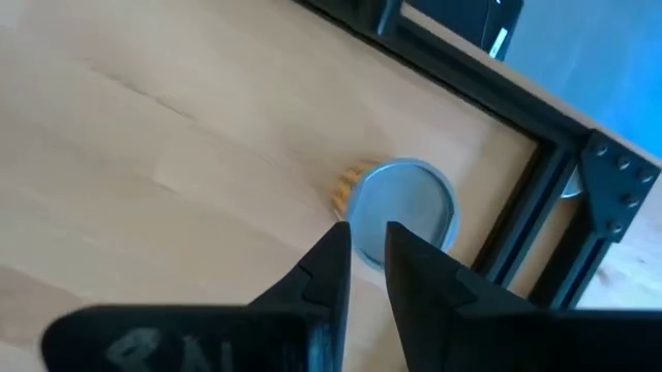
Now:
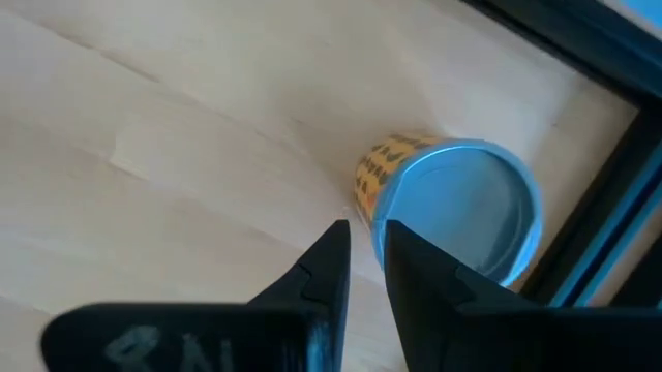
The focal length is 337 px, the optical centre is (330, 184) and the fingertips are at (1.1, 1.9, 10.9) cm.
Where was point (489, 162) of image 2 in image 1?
[423, 175]
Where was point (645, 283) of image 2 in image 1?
[554, 272]
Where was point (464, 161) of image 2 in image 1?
[406, 174]
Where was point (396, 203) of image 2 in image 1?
[362, 202]
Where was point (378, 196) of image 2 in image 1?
[348, 198]
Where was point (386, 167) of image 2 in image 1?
[354, 179]
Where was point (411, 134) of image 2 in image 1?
[374, 159]
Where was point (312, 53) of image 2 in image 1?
[304, 101]
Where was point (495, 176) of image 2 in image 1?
[429, 185]
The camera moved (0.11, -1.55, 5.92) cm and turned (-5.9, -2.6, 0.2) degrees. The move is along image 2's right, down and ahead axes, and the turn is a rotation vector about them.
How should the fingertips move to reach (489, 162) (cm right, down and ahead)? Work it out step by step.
Same point in image 1: (423, 175)
Lens distortion: small
Without the rotation = (423, 175) rotated by (5.9, 2.6, -0.2) degrees = (440, 139)
Shift in x = 440 - 489 = -49 px
Pixels from centre = 440 - 330 = 110 px
Depth = (focal length * move right - pixels from centre * move ahead) / shift = (337 * 0.11 - 110 * 5.92) / (-49) = (37.07 - 651.2) / (-49) = -614.13 / (-49) = 12.5 cm
Right of the camera = (x - centre x) * depth / focal length = (489 - 330) * 12.5 / 337 = 5.9 cm
Down from the camera = (y - centre y) * depth / focal length = (162 - 184) * 12.5 / 337 = -0.8 cm
Offset = (right, down, depth) - fingertips = (5.9, -0.8, 12.5) - (1.1, 1.9, 10.9) = (4.8, -2.7, 1.6) cm
If I closed now, would that point be between the fingertips? no
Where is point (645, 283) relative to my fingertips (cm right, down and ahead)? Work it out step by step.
Same point in image 1: (554, 272)
Lens distortion: small
Without the rotation = (554, 272) rotated by (5.9, 2.6, -0.2) degrees = (572, 237)
Shift in x = 572 - 645 = -73 px
Pixels from centre = 572 - 330 = 242 px
Depth = (focal length * move right - pixels from centre * move ahead) / shift = (337 * 0.11 - 242 * 5.92) / (-73) = (37.07 - 1432.64) / (-73) = -1395.57 / (-73) = 19.1 cm
Right of the camera ~ 18.1 cm
Down from the camera ~ 5.7 cm
Offset = (right, down, depth) - fingertips = (18.1, 5.7, 19.1) - (1.1, 1.9, 10.9) = (17.0, 3.8, 8.2) cm
If I closed now, would that point be between the fingertips? no
